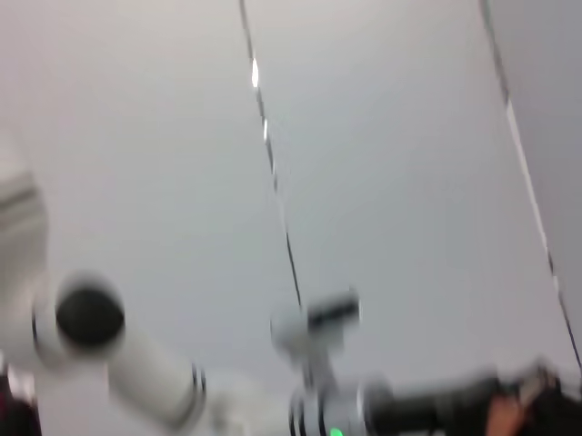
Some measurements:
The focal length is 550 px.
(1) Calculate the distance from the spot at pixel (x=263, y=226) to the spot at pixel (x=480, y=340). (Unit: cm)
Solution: approx 38.5 centimeters
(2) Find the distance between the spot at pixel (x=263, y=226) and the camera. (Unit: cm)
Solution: It's about 87.3 centimeters away.
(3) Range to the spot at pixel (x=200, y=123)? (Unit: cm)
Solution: Its depth is about 88.7 centimeters.
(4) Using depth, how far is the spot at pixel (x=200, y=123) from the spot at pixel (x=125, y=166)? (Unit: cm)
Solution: ~13.6 centimeters
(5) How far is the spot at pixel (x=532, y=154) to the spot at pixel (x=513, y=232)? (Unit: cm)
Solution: About 13.2 centimeters.
